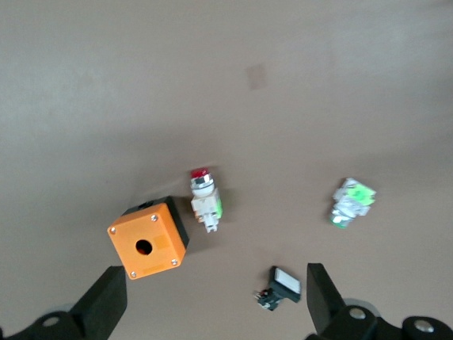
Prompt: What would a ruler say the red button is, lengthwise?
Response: ~85 mm

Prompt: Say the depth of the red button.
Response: ~400 mm

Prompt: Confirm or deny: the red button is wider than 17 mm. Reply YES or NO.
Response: YES

